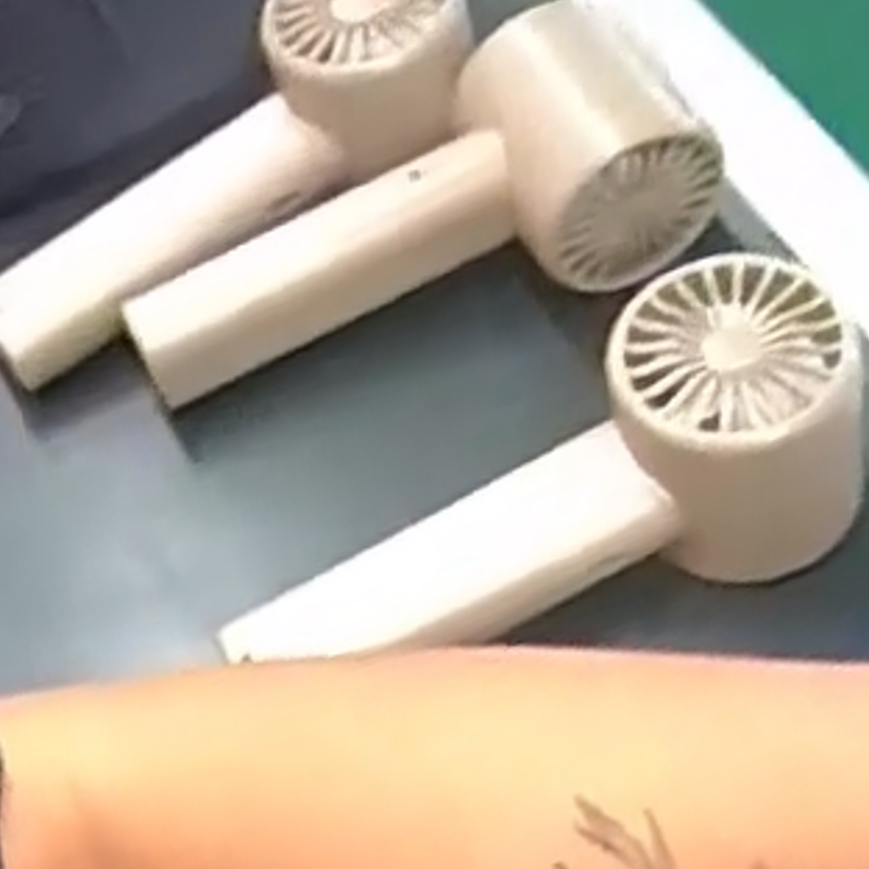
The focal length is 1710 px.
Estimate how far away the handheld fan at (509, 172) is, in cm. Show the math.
Endpoints: (165, 406), (639, 54)
True size ≈ 15.9 cm
Apparent size = √((639 − 165)² + (406 − 54)²) = 590 px
Depth = focal length × true size ÷ apparent size = 1710 × 15.9 ÷ 590 = 46.1 cm
